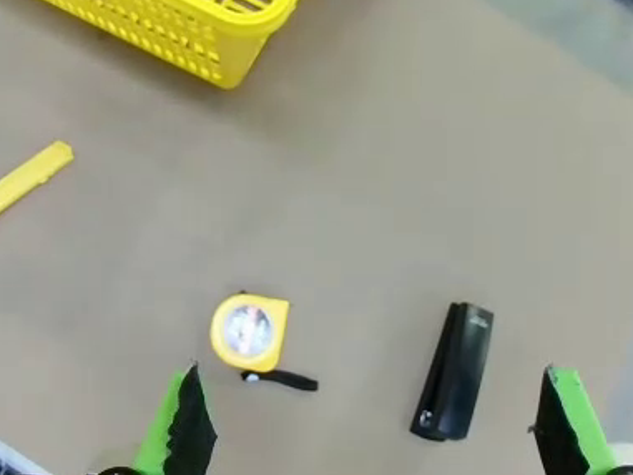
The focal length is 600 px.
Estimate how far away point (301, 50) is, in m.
0.55
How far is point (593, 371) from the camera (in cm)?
54.1
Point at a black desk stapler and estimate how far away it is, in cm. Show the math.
Location: (451, 392)
Opposite edges: (435, 440), (479, 307)
Size in pixels = sqrt((479 - 435)^2 + (440 - 307)^2) = 140 px
Real size: about 11.5 cm
Distance = focal length * real size / size in pixels = 600 * 11.5 / 140 = 49.3 cm
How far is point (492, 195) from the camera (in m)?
0.56
